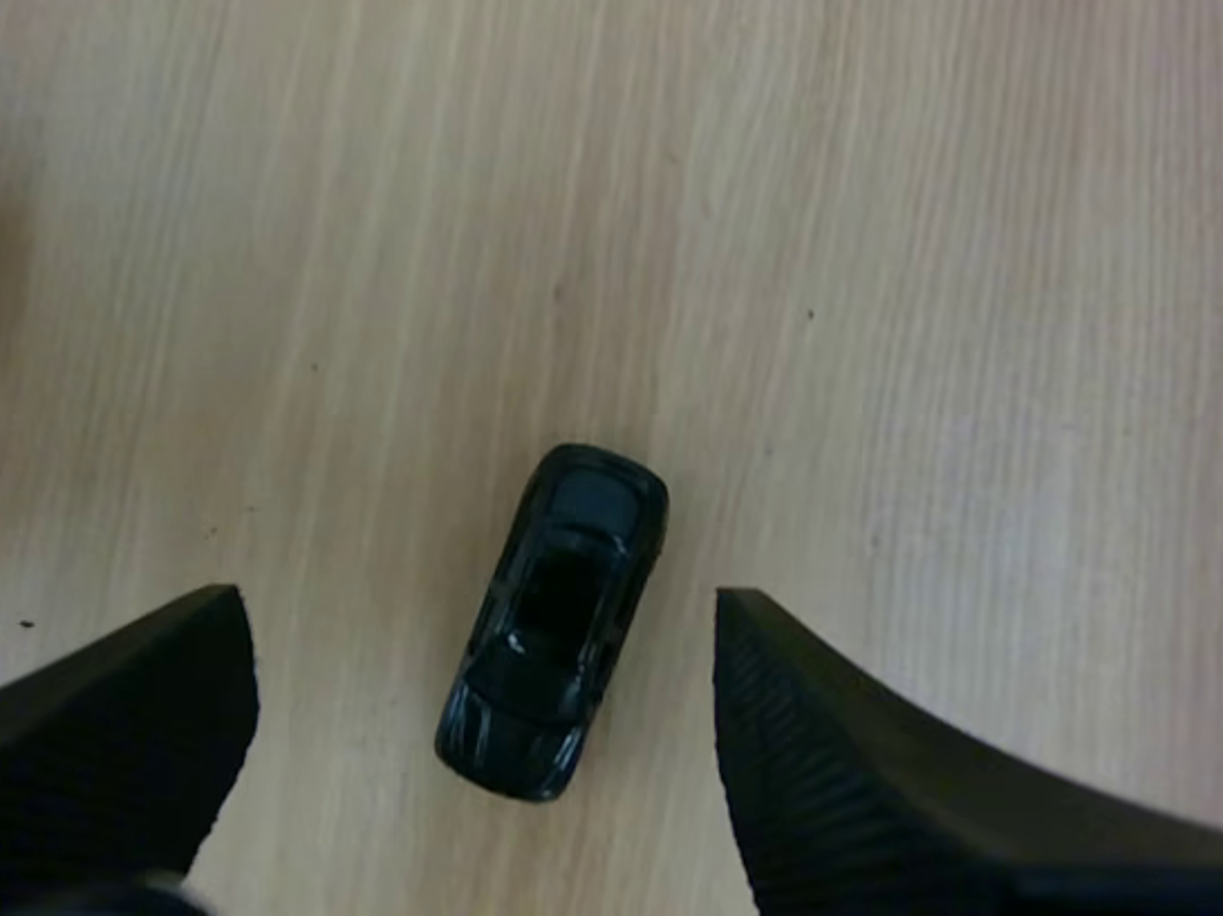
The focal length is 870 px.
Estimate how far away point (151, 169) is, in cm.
18.7
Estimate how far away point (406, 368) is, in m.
0.182
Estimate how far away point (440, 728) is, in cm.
16.5
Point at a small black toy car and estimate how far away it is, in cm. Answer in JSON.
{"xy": [543, 648], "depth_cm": 15.7}
